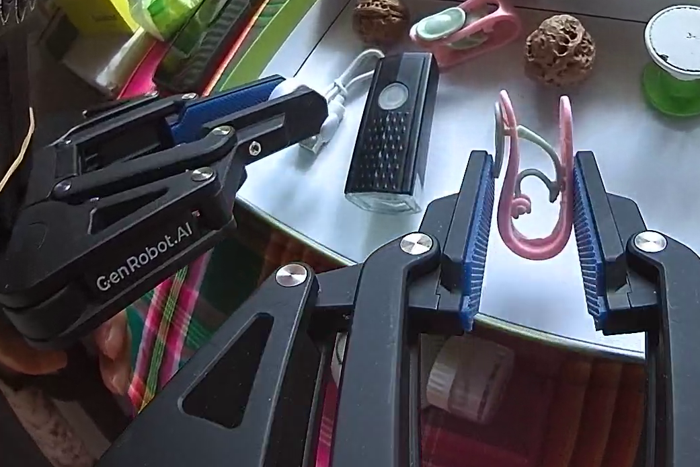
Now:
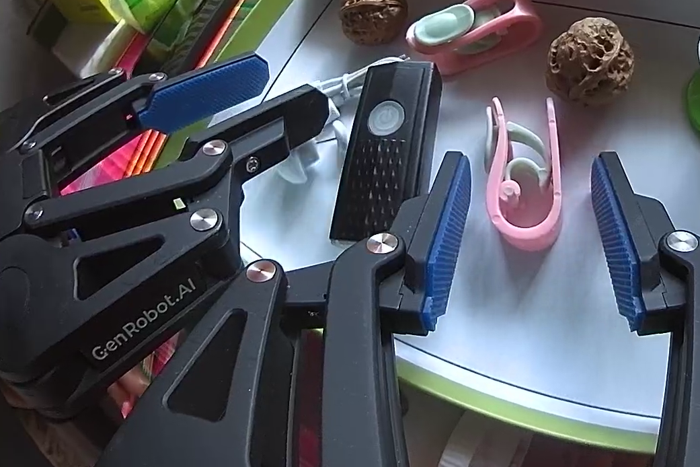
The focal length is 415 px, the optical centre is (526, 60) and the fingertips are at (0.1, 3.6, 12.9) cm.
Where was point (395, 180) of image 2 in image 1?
[400, 143]
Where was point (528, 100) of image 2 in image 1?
[510, 86]
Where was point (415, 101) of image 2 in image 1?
[417, 84]
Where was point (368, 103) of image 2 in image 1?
[379, 84]
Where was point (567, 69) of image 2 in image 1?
[541, 57]
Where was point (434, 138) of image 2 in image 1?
[432, 114]
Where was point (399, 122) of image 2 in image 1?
[403, 99]
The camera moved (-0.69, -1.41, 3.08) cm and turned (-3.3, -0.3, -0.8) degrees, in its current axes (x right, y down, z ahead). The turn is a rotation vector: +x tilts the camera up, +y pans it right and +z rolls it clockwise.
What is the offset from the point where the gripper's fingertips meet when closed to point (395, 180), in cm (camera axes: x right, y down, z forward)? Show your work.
Same point in image 1: (400, 143)
Lens distortion: too large to triangulate
Estimated depth ≈ 11.2 cm
Right of the camera ≈ -3.8 cm
Down from the camera ≈ 3.5 cm
Offset = (right, down, depth) - fingertips = (-3.8, 3.5, 11.2) - (0.1, 3.6, 12.9) = (-3.9, -0.1, -1.7) cm
Would the fingertips close on that exact spot? maybe
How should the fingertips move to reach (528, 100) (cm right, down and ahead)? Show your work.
Same point in image 1: (510, 86)
Lens distortion: small
Without the rotation = (510, 86) rotated by (3.3, 0.3, 0.8) degrees = (512, 62)
Shift in y = 62 - 100 = -38 px
Pixels from centre = 62 - 60 = 2 px
Depth = (focal length · move down - pixels from centre · move ahead) / shift = (415 · (-1.41) - 2 · 3.08) / (-38) = (-585.15 - 6.16) / (-38) = -591.31 / (-38) = 15.6 cm
Right of the camera = (x - centre x) · depth / focal length = (528 - 526) · 15.6 / 415 = 0.1 cm
Down from the camera = (y - centre y) · depth / focal length = (100 - 60) · 15.6 / 415 = 1.5 cm
Offset = (right, down, depth) - fingertips = (0.1, 1.5, 15.6) - (0.1, 3.6, 12.9) = (0.0, -2.1, 2.7) cm
Would the fingertips close on that exact spot? no
